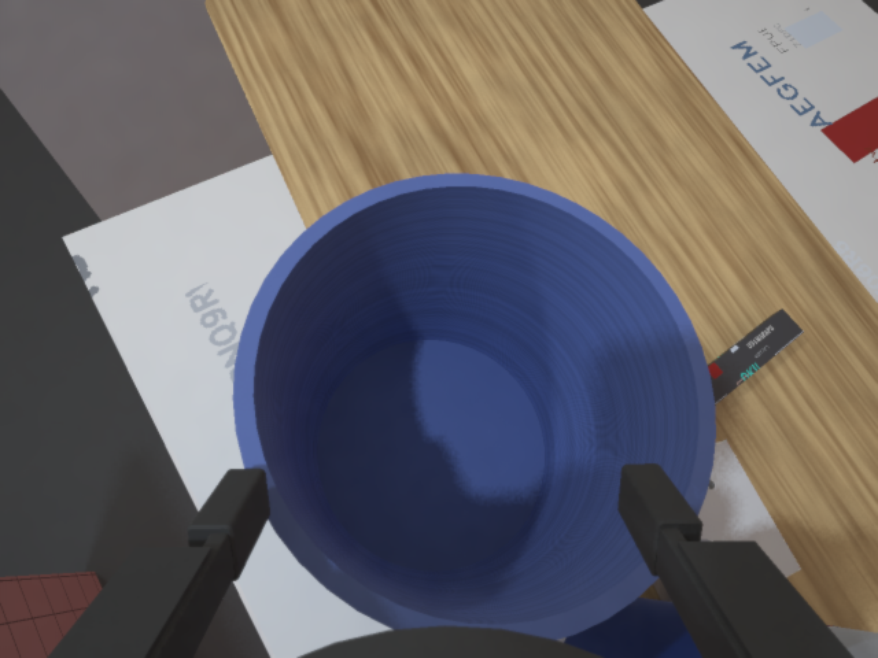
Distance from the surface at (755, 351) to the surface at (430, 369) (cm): 17.6 cm
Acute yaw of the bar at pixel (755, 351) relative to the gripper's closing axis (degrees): 34°
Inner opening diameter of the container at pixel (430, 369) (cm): 12.3 cm
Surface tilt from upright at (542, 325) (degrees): 5°
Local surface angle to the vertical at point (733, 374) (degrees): 90°
